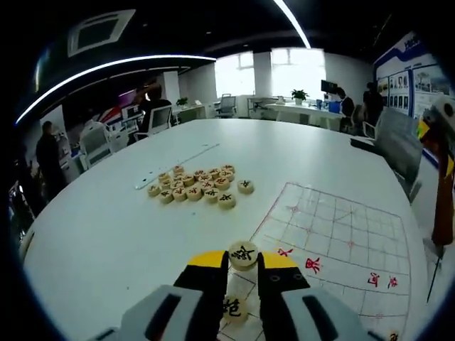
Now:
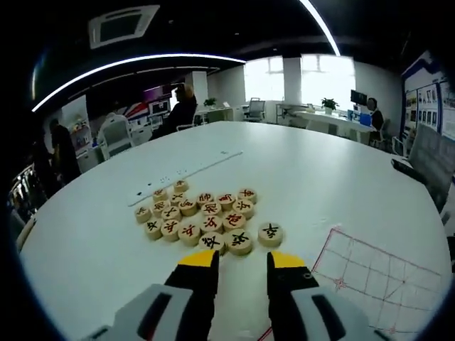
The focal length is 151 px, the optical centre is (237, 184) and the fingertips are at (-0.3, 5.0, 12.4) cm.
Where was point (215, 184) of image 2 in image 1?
[204, 165]
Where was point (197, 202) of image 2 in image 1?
[194, 175]
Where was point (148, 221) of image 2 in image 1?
[161, 192]
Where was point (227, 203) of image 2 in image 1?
[215, 173]
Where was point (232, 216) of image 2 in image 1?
[220, 179]
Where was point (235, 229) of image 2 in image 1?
[223, 187]
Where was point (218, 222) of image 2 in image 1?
[212, 183]
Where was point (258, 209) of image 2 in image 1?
[236, 176]
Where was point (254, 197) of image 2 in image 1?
[233, 169]
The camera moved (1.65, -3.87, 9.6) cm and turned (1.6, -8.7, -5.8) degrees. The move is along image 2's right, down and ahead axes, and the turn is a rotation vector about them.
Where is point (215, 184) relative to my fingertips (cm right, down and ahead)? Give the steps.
Match in image 1: (204, 165)
Lens distortion: small
Corrected for the turn = (204, 165) rotated by (-1.6, 8.7, 5.8) degrees = (229, 168)
Disparity in y = 168 - 184 = -16 px
Pixels from centre = 168 - 184 = -16 px
Depth = (focal length · move down - pixels from centre · move ahead) / disparity = (151 · (-3.87) - (-16) · 9.6) / (-16) = (-584.37 - (-153.6)) / (-16) = -430.77 / (-16) = 26.9 cm
Right of the camera ≈ -4.1 cm
Down from the camera ≈ 0.1 cm
Offset = (right, down, depth) - fingertips = (-4.1, 0.1, 26.9) - (-0.3, 5.0, 12.4) = (-3.8, -4.9, 14.5) cm
Would the fingertips close on that exact spot? no
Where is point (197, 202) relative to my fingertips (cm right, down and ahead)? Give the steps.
Match in image 1: (194, 175)
Lens distortion: small
Corrected for the turn = (194, 175) rotated by (-1.6, 8.7, 5.8) degrees = (219, 176)
Disparity in y = 176 - 202 = -26 px
Pixels from centre = 176 - 184 = -8 px
Depth = (focal length · move down - pixels from centre · move ahead) / disparity = (151 · (-3.87) - (-8) · 9.6) / (-26) = (-584.37 - (-76.8)) / (-26) = -507.57 / (-26) = 19.5 cm
Right of the camera ≈ -5.3 cm
Down from the camera ≈ 2.4 cm
Offset = (right, down, depth) - fingertips = (-5.3, 2.4, 19.5) - (-0.3, 5.0, 12.4) = (-5.0, -2.6, 7.1) cm
Would the fingertips close on that exact spot? no
